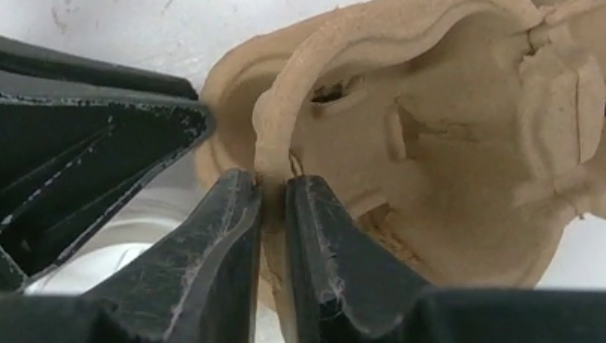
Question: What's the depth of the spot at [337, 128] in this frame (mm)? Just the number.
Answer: 208

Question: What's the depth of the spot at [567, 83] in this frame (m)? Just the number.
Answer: 0.192

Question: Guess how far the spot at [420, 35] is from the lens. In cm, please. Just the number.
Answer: 16.6

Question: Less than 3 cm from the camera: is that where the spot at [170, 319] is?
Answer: Nope

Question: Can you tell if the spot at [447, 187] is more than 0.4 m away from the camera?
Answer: Nope

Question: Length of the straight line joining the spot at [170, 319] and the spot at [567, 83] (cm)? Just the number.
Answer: 15.9

